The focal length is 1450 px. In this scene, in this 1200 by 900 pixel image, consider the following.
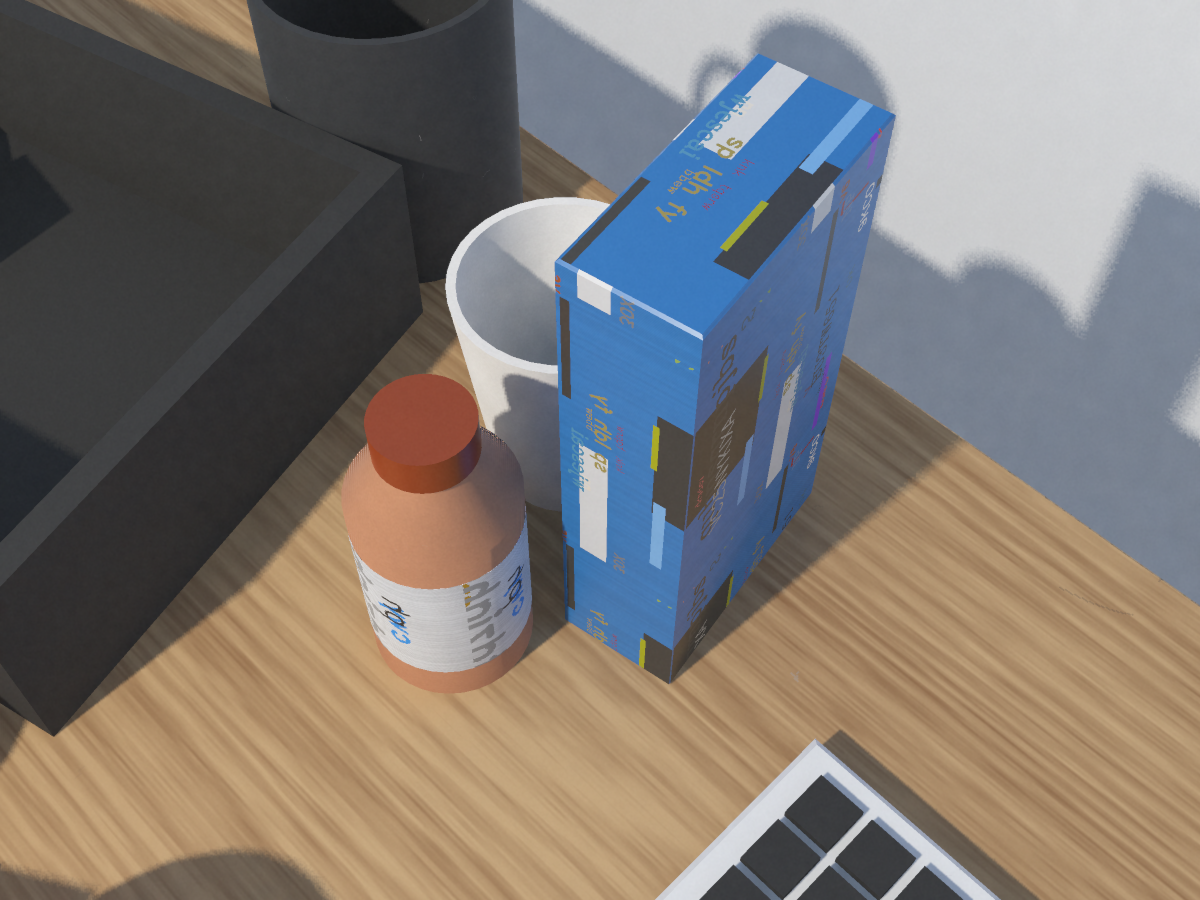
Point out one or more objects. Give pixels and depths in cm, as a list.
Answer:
- bottle (439,537): 38.9 cm

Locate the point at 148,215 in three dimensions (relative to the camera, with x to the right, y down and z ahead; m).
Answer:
(-0.178, -0.092, 0.570)

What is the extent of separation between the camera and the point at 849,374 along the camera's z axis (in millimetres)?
529

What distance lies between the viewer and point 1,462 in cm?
50.1

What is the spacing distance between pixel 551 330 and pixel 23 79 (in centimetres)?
23.7

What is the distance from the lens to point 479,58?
0.486 meters

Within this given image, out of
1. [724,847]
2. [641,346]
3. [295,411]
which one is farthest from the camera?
[295,411]

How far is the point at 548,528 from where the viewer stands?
491 mm

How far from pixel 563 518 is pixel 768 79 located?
136 millimetres

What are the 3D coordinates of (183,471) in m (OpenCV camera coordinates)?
(-0.128, 0.007, 0.446)

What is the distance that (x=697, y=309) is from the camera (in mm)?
322

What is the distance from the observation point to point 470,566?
39.7 cm

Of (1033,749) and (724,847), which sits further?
(1033,749)

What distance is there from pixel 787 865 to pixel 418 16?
1.127 ft

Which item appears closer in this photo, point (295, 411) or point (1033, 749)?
point (1033, 749)

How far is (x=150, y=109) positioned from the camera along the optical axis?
1.717 feet

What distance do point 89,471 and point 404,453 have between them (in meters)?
0.103

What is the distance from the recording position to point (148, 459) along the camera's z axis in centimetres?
42.7
